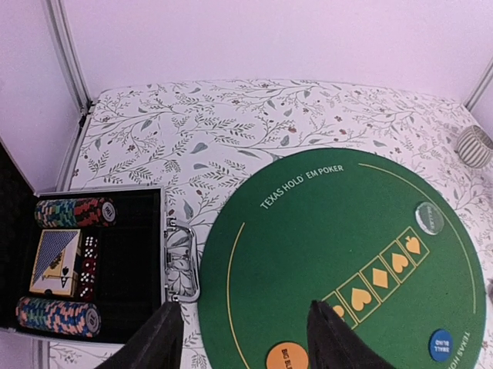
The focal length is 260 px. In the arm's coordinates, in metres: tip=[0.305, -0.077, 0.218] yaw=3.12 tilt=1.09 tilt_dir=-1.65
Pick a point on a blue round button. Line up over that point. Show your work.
Blue round button: at (441, 342)
Going straight down, the gripper lands at: (226, 337)
Offset right in the image ≈ 0.300 m
Offset up in the image ≈ -0.049 m
Image right, in the arm's axes = (cos(yaw), sin(yaw)) = (cos(3.12), sin(3.12)) = (-1.000, 0.022)
Image up, in the arm's axes = (-sin(yaw), cos(yaw)) = (-0.022, -1.000)
Move = offset right · image right + offset up · image up = 0.300 · (-1.000, 0.022) + (-0.049) · (-0.022, -1.000) = (-0.299, 0.056) m
Target = tip + move = (0.305, -0.077) + (-0.299, 0.056) = (0.006, -0.021) m
Distance to move = √((-0.299)² + 0.056²) = 0.304 m
Lined up already (within 0.02 m)? 0.304 ≥ 0.02, so no
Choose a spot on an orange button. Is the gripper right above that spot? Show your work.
Orange button: at (288, 355)
Going straight down, the gripper lands at: (226, 337)
Offset right in the image ≈ 0.071 m
Offset up in the image ≈ -0.023 m
Image right, in the arm's axes = (cos(yaw), sin(yaw)) = (cos(3.12), sin(3.12)) = (-1.000, 0.022)
Image up, in the arm's axes = (-sin(yaw), cos(yaw)) = (-0.022, -1.000)
Move = offset right · image right + offset up · image up = 0.071 · (-1.000, 0.022) + (-0.023) · (-0.022, -1.000) = (-0.070, 0.025) m
Target = tip + move = (0.305, -0.077) + (-0.070, 0.025) = (0.235, -0.052) m
Distance to move = √((-0.070)² + 0.025²) = 0.074 m
Lined up (within 0.02 m)? 0.074 ≥ 0.02, so no
